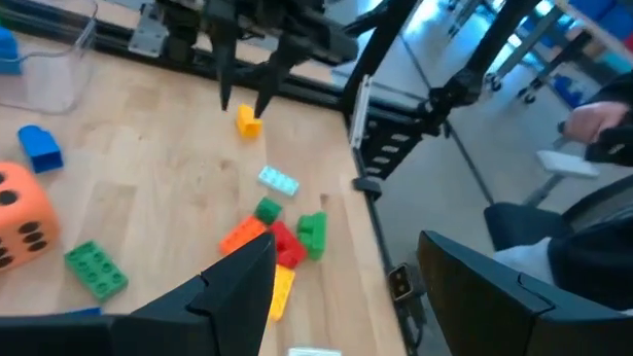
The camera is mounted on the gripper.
Operator: Identify whichever of the spot at x=499, y=172 and the spot at x=242, y=267 lies farther from the camera.
Robot: spot at x=499, y=172
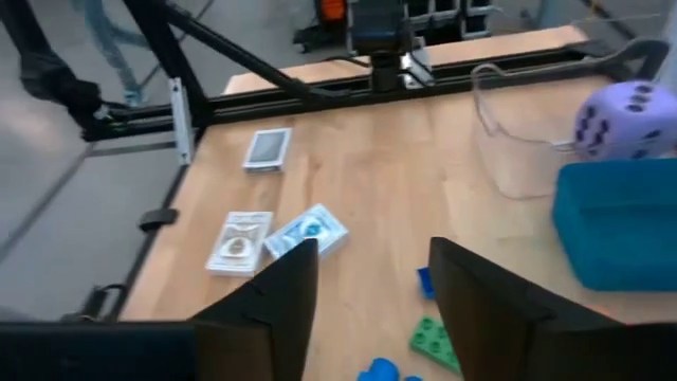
Operator: Identify whichever of the spot at x=6, y=277 and the spot at x=549, y=283 lies farther from the camera.
Robot: spot at x=6, y=277
